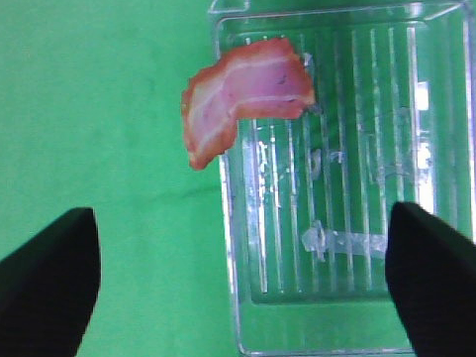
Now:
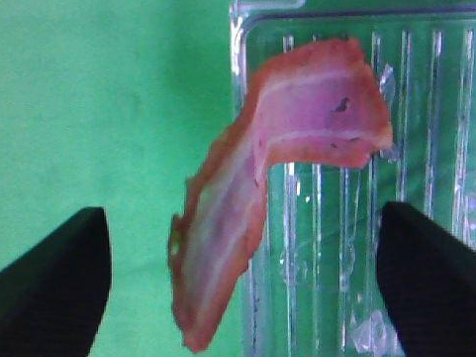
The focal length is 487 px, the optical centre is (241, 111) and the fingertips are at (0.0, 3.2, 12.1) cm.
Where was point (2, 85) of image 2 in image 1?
[63, 78]
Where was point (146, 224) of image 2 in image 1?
[159, 168]
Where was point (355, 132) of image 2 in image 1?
[292, 96]
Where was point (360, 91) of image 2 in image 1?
[293, 70]
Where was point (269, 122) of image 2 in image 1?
[237, 89]
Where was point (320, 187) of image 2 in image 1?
[273, 136]
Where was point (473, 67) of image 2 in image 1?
[360, 55]
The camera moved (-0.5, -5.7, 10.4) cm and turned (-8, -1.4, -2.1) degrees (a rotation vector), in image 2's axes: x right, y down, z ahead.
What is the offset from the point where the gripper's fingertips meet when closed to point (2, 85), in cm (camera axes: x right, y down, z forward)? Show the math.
In image 1: (63, 78)
Lens distortion: small
With the camera's turn undone = (63, 78) rotated by (8, 1.4, 2.1) degrees = (76, 3)
Shift in y = 3 − 85 = -82 px
Pixels from centre = 3 − 111 = -108 px
Depth = (focal length × move down − pixels from centre × move ahead) ÷ shift = (487 × (-5.7) − (-108) × 10.4) ÷ (-82) = (-2775.9 − (-1123.2)) ÷ (-82) = -1652.7 ÷ (-82) = 20.2 cm
Right of the camera = (x − centre x) × depth ÷ focal length = (2 − 241) × 20.2 ÷ 487 = -9.9 cm
Down from the camera = (y − centre y) × depth ÷ focal length = (85 − 111) × 20.2 ÷ 487 = -1.1 cm
Offset = (right, down, depth) − fingertips = (-9.9, -1.1, 20.2) − (0.0, 3.2, 12.1) = (-9.9, -4.3, 8.1) cm
Between the fingers? no
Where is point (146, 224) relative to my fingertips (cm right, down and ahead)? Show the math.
In image 1: (159, 168)
Lens distortion: small
With the camera's turn undone = (159, 168) rotated by (8, 1.4, 2.1) degrees = (171, 97)
Shift in y = 97 − 224 = -127 px
Pixels from centre = 97 − 111 = -14 px
Depth = (focal length × move down − pixels from centre × move ahead) ÷ shift = (487 × (-5.7) − (-14) × 10.4) ÷ (-127) = (-2775.9 − (-145.6)) ÷ (-127) = -2630.3 ÷ (-127) = 20.7 cm
Right of the camera = (x − centre x) × depth ÷ focal length = (146 − 241) × 20.7 ÷ 487 = -4.0 cm
Down from the camera = (y − centre y) × depth ÷ focal length = (224 − 111) × 20.7 ÷ 487 = 4.8 cm
Offset = (right, down, depth) − fingertips = (-4.0, 4.8, 20.7) − (0.0, 3.2, 12.1) = (-4.0, 1.6, 8.6) cm
Between the fingers? no
